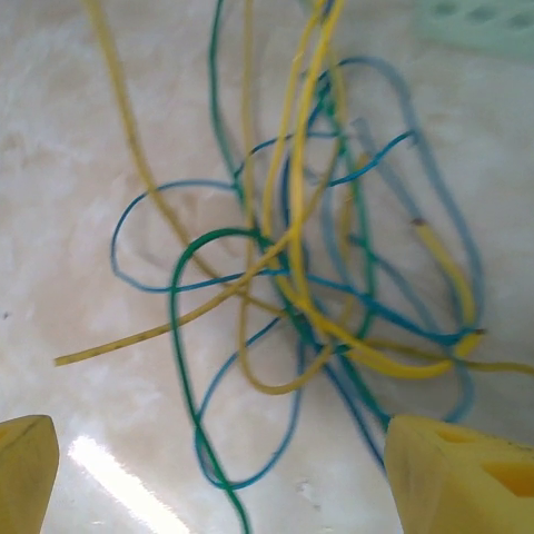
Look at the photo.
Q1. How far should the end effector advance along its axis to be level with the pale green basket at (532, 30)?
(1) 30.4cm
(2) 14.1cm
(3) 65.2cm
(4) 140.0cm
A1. 2

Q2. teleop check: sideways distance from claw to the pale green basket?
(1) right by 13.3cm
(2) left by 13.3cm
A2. 1

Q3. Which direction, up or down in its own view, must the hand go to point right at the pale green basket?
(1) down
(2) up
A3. 2

